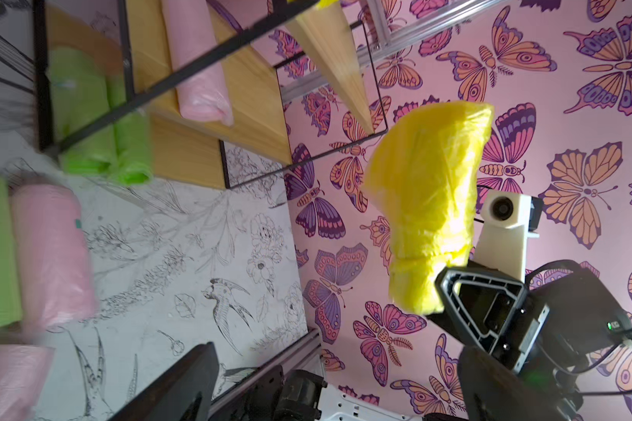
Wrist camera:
(1) From the camera's view, which side of the yellow roll at x=419, y=186 faces away from the lime green roll at x=133, y=172, left or right, so a sideways reach there won't hit the lime green roll at x=133, y=172?
A) right
B) left
Solution: A
(2) If the yellow roll at x=419, y=186 slid into the lime green roll at x=133, y=172, which way would the lime green roll at x=133, y=172 get knocked from the camera's view, right or left?
A) left
B) right
Solution: A
(3) Would the pink roll at x=54, y=262 sit on the left once the photo is rotated through 180 degrees?
A) yes
B) no
Solution: B
(4) For a narrow frame that holds only half the photo, right or left, which half should go in so the pink roll at x=54, y=262 is included?
A) left
B) right
Solution: A
